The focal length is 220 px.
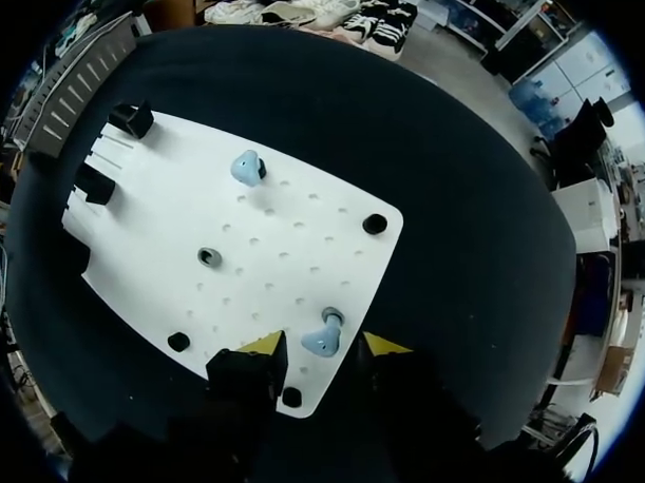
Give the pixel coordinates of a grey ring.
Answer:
[209, 256]

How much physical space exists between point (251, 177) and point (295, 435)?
18.0cm

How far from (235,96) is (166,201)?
0.103 metres

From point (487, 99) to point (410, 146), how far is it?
2.104 meters

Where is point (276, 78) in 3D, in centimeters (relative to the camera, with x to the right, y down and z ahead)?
(-4.0, -14.3, 15.4)

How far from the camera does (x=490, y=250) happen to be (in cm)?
15.9

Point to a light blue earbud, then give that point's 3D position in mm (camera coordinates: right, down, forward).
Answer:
(321, 341), at (-1, 46, 95)

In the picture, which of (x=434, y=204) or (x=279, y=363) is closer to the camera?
(x=279, y=363)

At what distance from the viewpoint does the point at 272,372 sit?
72 mm

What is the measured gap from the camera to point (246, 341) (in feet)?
0.395

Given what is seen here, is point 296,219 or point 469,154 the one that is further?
point 469,154

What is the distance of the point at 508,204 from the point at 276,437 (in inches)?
11.92

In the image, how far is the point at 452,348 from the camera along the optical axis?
144 millimetres

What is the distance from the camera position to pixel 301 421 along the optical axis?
123 mm

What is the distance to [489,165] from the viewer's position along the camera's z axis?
17.2 cm

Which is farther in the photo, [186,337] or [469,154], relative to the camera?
[469,154]

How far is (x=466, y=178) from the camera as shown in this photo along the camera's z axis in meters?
0.164

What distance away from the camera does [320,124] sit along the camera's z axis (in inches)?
5.97

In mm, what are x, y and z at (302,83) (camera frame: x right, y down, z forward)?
(-17, -136, 156)
